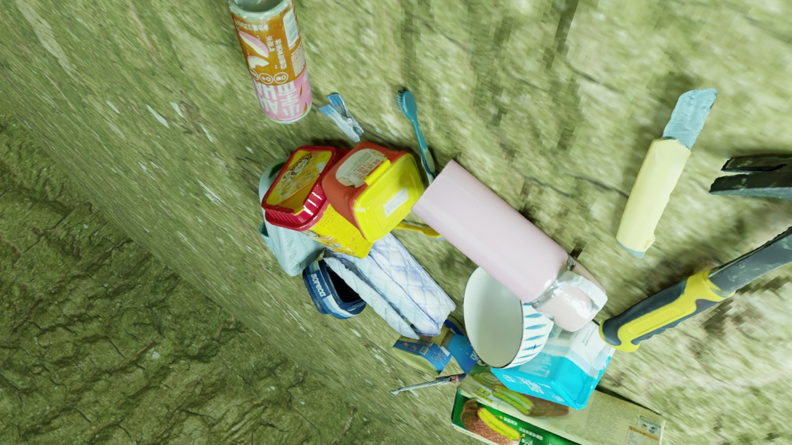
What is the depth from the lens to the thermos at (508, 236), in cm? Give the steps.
Edge pixels: (430, 184), (595, 316)
True size across the view ~ 20.2 cm
Apparent size = sqrt((595 - 430)**2 + (316 - 184)**2) = 211 px
Focal length ~ 570 px
Distance = focal length * true size / apparent size = 570 * 20.2 / 211 = 54.6 cm
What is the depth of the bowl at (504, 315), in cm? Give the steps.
Edge pixels: (465, 288), (544, 346)
True size across the view ~ 10.9 cm
Apparent size = sqrt((544 - 465)**2 + (346 - 288)**2) = 98 px
Distance = focal length * true size / apparent size = 570 * 10.9 / 98 = 63.4 cm
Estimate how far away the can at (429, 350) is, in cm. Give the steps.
Edge pixels: (392, 349), (472, 349)
True size across the view ~ 13.0 cm
Apparent size = 472 - 392 = 80 px
Distance = focal length * true size / apparent size = 570 * 13.0 / 80 = 92.6 cm
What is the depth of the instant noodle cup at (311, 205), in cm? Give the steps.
Edge pixels: (332, 146), (332, 250)
True size across the view ~ 13.1 cm
Apparent size = 250 - 146 = 104 px
Distance = focal length * true size / apparent size = 570 * 13.1 / 104 = 71.8 cm
